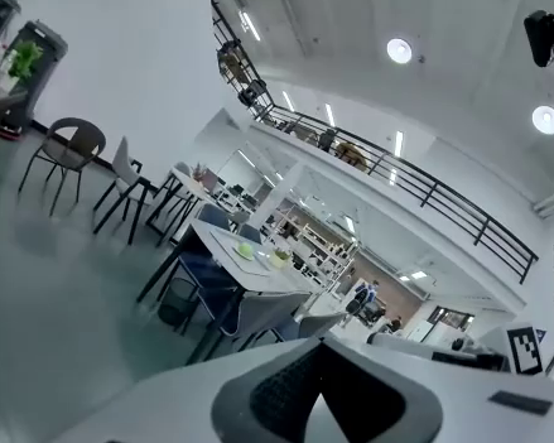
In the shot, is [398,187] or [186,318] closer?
[186,318]

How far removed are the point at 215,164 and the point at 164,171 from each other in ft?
12.27

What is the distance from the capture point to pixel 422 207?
294.8 centimetres

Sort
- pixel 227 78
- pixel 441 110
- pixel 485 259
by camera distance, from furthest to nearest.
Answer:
1. pixel 227 78
2. pixel 441 110
3. pixel 485 259

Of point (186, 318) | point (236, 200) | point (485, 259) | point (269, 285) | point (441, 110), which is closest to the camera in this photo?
point (269, 285)

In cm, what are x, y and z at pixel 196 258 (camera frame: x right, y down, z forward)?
(-62.6, 26.7, 143.9)

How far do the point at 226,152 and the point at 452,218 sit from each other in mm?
7069

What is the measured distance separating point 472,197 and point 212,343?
15.946 feet

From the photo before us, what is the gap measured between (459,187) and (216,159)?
286.20 inches

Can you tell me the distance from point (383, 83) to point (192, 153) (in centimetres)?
574.1

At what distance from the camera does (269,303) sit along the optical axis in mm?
842

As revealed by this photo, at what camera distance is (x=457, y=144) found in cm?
296.1

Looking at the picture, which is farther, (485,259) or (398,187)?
(398,187)

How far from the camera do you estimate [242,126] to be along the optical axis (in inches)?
216.57

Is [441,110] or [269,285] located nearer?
[269,285]

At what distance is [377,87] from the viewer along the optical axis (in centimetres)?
373.6

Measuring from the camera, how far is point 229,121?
6240 millimetres

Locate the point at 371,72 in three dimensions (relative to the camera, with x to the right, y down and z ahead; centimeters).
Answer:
(198.6, -359.0, 356.4)

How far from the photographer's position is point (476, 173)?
267.4 centimetres

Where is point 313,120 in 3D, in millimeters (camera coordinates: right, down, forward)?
(891, -2758, 4869)

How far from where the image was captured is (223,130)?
6.29 metres

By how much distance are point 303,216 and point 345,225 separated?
1.77m

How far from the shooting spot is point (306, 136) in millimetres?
4944
